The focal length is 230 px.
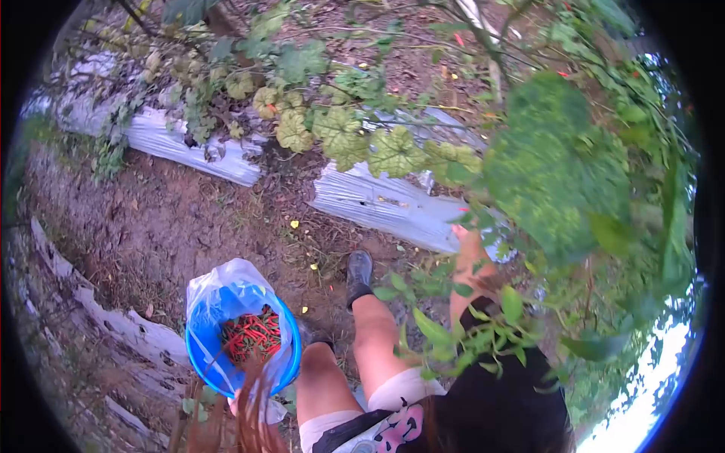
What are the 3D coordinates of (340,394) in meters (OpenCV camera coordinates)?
(-0.050, 0.437, 0.493)

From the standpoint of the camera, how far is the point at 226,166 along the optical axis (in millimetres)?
760

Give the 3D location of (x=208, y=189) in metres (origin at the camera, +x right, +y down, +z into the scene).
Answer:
(-0.637, -0.161, 0.819)

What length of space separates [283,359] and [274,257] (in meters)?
0.59

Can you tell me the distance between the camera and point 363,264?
98.0cm

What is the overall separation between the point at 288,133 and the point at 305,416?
664 millimetres

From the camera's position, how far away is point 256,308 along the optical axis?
494mm

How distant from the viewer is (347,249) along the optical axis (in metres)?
0.96

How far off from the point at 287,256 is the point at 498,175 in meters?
0.92

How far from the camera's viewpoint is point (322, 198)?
2.839 ft

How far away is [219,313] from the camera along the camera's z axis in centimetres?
41.8

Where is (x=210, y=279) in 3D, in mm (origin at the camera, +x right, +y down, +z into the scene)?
(-265, 93, 344)

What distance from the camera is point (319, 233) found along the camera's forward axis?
3.023 feet

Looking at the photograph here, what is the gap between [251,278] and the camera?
1.392 ft

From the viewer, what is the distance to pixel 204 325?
383 millimetres
